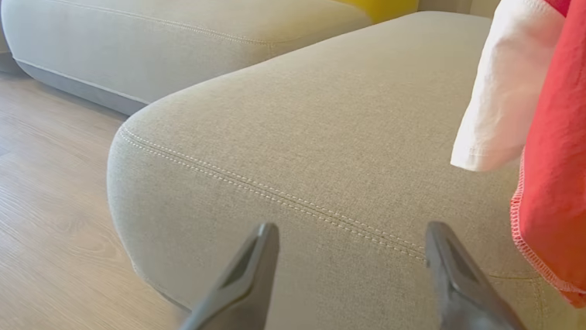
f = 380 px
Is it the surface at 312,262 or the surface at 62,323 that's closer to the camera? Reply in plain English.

The surface at 312,262, I think.

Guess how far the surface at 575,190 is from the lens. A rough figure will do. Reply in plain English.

Depth: 175 mm.

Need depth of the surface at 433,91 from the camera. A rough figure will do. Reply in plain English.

It's 505 mm away.

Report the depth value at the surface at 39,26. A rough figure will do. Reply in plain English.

Depth: 1276 mm.

